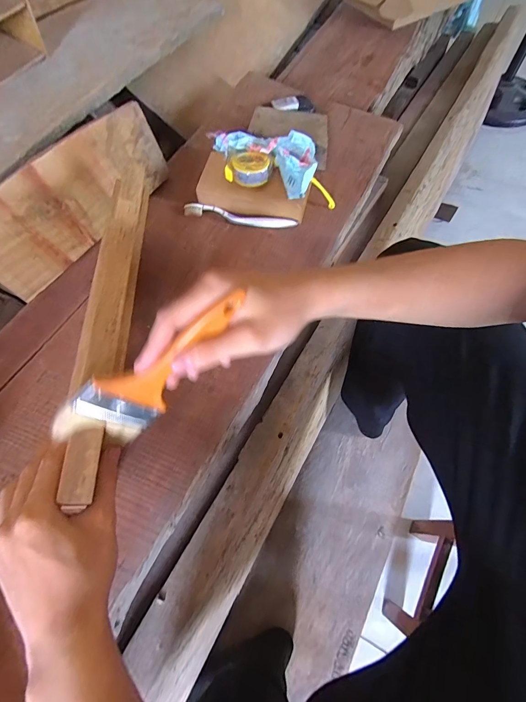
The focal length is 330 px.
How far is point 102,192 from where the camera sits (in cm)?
47.8

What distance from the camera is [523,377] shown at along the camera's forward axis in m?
0.396

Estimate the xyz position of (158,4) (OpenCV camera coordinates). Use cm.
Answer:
(-20.9, -69.4, 66.3)

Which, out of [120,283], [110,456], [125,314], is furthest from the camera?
[125,314]

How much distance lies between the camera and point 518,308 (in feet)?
1.044

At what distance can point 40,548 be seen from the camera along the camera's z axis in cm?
23.0

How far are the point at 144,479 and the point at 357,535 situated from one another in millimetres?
544

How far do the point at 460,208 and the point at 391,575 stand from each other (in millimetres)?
1104

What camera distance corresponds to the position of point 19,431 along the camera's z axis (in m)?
0.390

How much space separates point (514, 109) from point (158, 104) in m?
1.385

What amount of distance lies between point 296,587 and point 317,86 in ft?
3.535

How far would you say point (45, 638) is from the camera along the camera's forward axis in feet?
0.720

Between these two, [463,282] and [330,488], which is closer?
[463,282]

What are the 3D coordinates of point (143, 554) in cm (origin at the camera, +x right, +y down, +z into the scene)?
(-12.1, 20.8, 33.7)

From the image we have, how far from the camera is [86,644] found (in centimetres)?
21.5

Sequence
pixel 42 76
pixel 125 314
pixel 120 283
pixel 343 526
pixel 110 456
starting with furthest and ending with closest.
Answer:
1. pixel 343 526
2. pixel 42 76
3. pixel 125 314
4. pixel 120 283
5. pixel 110 456

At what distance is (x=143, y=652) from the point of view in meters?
0.351

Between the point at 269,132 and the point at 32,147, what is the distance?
14.51 inches

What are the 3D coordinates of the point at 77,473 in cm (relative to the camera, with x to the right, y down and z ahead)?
(-14.7, 9.7, 26.2)

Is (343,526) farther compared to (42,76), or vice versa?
(343,526)

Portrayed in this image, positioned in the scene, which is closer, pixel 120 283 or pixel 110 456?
pixel 110 456

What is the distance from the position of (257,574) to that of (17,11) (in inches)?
40.32

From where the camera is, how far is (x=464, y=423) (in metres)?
0.411
